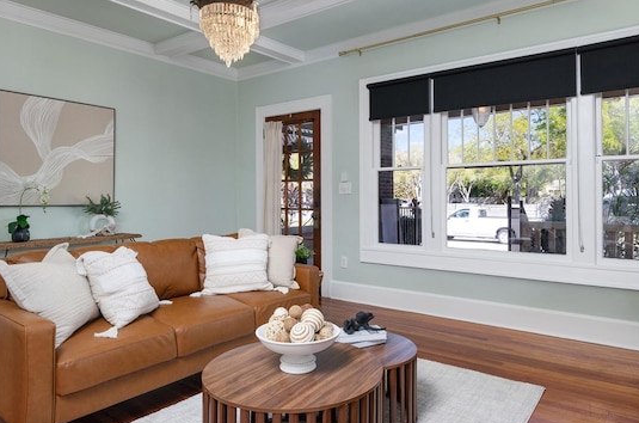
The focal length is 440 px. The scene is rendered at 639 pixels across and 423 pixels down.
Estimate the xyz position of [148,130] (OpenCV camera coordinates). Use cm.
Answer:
(-195, -93, 511)

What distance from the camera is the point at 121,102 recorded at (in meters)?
4.85

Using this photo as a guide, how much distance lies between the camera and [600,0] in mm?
3352

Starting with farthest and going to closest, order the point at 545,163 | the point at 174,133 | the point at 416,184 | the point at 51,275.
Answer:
1. the point at 174,133
2. the point at 416,184
3. the point at 545,163
4. the point at 51,275

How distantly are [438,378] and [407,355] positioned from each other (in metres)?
0.74

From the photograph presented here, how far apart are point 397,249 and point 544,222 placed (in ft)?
4.76

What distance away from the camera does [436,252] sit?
4318 millimetres

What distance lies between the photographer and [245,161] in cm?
606

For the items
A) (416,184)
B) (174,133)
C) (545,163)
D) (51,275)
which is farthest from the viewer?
(174,133)

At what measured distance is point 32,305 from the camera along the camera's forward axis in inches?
87.3

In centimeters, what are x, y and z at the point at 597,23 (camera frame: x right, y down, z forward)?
(223, -150, 337)

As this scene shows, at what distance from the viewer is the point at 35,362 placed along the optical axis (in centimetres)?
199

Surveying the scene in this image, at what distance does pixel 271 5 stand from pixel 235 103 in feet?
7.19

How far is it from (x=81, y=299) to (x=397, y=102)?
331cm

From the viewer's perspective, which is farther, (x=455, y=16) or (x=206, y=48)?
(x=206, y=48)

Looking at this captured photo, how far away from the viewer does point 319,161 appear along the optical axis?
530 cm

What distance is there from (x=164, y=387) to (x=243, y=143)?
3.84 metres

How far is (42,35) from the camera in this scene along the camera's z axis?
425 centimetres

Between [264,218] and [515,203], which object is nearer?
[515,203]

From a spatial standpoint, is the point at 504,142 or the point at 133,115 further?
the point at 133,115

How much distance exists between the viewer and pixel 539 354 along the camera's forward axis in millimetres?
3228

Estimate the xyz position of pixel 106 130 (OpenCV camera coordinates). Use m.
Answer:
(-2.22, -0.85, 4.69)

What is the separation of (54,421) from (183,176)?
3.70 metres
